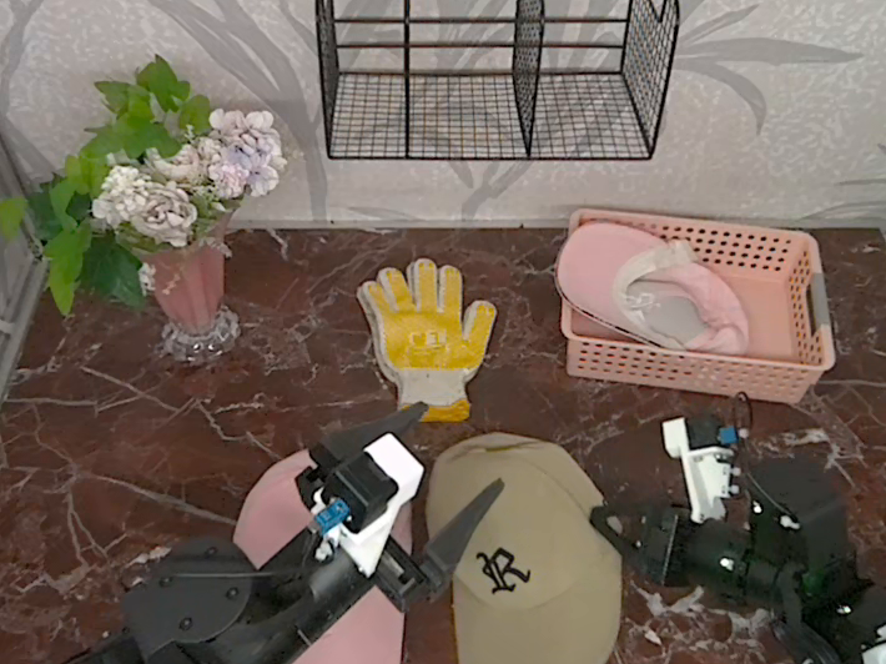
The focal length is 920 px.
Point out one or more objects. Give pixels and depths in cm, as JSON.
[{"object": "pink glass vase", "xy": [190, 281], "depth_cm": 98.9}, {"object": "green and lilac flower bouquet", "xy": [152, 194], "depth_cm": 84.3}]
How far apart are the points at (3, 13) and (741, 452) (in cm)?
90.0
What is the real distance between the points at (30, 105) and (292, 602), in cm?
81.2
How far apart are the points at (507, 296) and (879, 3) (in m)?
0.539
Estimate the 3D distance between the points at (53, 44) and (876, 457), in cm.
104.1
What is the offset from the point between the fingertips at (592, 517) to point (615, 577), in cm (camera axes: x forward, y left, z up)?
-2.4, -1.7, -4.8
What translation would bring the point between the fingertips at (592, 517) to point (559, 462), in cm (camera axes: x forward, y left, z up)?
2.5, 2.6, 4.6
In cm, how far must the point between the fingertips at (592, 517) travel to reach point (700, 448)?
12.5
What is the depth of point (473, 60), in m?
1.083
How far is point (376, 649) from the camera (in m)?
0.874
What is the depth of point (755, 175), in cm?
122.3
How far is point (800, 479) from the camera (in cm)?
68.5
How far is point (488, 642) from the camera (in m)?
0.869
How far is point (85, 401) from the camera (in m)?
1.061
